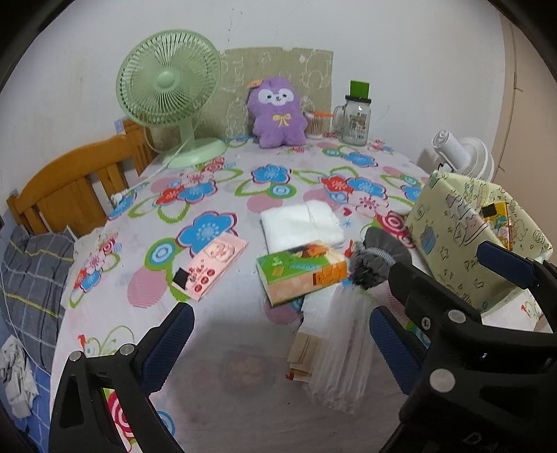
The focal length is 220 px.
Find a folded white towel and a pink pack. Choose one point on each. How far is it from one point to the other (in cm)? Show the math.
Folded white towel: at (301, 225), depth: about 24.1 cm
Pink pack: at (208, 270), depth: about 21.2 cm
Gap in the image plane: about 10.9 cm
Depth gap = 24.1 - 21.2 = 2.9 cm
Distance = sqrt(gap in the image plane^2 + depth gap^2) = sqrt(10.9^2 + 2.9^2) = 11.3 cm
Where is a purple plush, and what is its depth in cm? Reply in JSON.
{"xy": [276, 113], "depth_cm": 44.9}
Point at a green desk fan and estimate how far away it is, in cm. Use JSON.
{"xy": [170, 91], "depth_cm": 28.1}
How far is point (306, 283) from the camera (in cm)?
17.3
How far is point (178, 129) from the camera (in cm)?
52.1
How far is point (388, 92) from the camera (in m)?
0.53
